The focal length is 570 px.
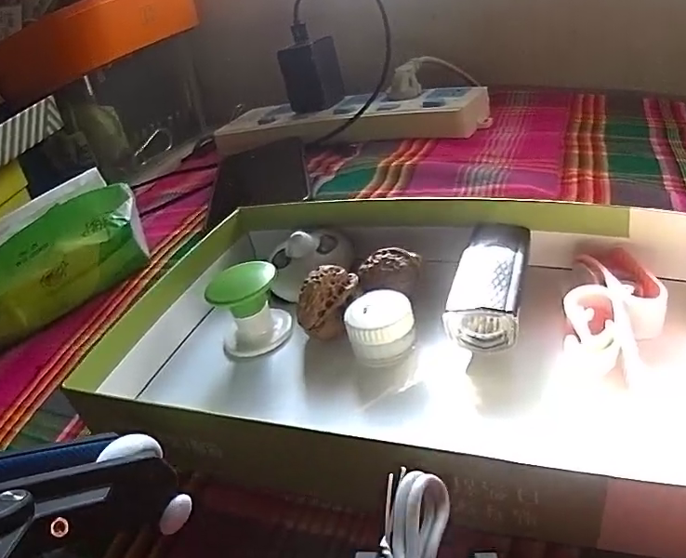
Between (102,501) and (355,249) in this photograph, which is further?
(355,249)

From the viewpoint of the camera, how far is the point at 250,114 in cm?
57.7

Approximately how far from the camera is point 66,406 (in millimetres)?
266

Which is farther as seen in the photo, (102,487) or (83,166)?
(83,166)

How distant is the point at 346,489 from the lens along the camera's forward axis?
0.162 m

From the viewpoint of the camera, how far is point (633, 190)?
0.310 metres

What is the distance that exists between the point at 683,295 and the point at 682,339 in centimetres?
3.1

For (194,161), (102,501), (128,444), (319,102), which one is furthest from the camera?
(194,161)

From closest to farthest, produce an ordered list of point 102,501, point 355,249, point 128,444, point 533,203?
1. point 102,501
2. point 128,444
3. point 533,203
4. point 355,249

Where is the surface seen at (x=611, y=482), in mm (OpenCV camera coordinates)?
(62, 45, 116)

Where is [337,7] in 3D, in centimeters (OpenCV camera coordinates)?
(-1.4, -30.5, 58.9)

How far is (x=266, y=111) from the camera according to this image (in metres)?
0.572

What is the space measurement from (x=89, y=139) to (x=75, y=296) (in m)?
0.300

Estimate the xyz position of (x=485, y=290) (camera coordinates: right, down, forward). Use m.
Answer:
(0.054, 0.004, 0.213)

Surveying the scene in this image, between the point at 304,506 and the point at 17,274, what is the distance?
0.934 ft

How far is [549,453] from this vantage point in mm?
168

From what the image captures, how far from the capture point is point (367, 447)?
0.479ft

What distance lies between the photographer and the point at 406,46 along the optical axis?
58.2 cm

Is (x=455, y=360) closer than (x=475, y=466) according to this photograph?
No

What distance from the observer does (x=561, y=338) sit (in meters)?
0.212

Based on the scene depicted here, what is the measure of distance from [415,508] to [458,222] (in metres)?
0.167

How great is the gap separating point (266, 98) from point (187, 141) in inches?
4.17
